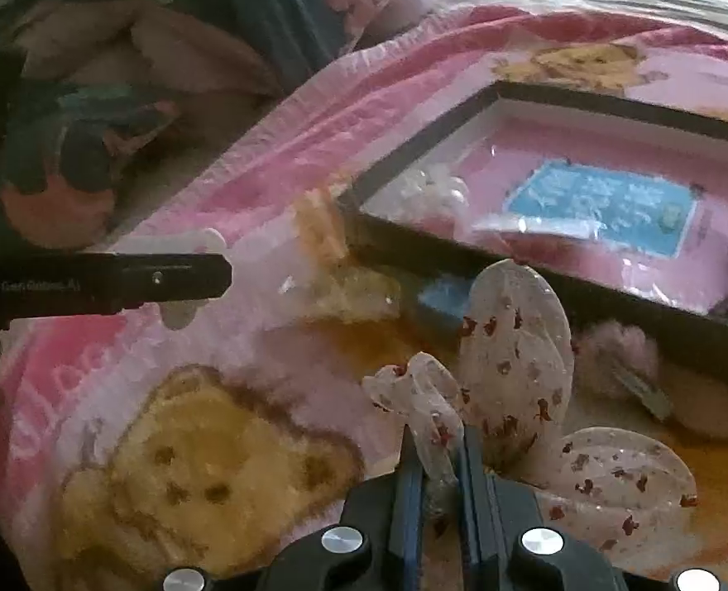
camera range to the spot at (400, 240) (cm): 29.6
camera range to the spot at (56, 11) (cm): 49.3
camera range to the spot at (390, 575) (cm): 7.1
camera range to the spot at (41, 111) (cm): 52.2
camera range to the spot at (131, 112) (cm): 52.0
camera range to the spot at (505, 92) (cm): 43.0
